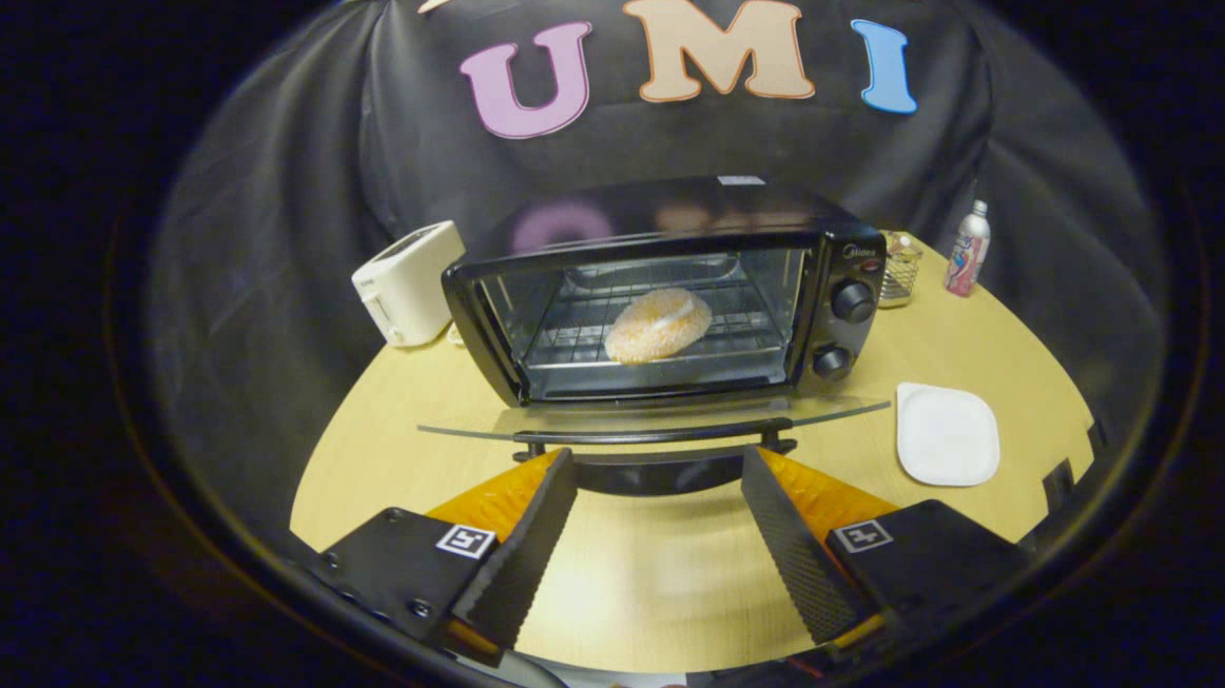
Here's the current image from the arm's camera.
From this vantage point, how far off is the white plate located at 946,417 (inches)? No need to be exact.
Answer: About 10 in from the camera.
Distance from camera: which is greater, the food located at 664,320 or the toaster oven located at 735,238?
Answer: The food, I'd say.
